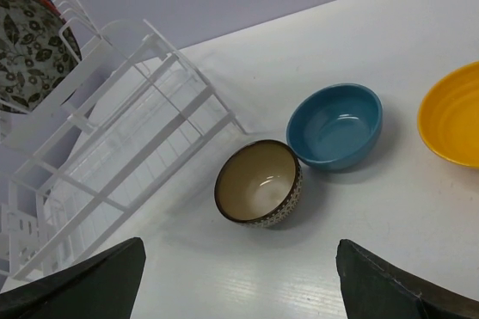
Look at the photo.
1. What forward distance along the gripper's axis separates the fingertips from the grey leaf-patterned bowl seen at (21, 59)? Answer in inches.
about 9.4 inches
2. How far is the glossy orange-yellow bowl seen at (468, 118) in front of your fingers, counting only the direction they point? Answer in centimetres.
about 21.3 centimetres
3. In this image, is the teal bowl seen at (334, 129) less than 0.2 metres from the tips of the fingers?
no
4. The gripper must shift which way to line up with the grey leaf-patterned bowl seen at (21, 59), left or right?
left
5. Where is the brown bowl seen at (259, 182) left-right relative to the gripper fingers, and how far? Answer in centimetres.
right: 1.5 centimetres
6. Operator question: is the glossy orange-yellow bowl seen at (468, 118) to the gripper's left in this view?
no
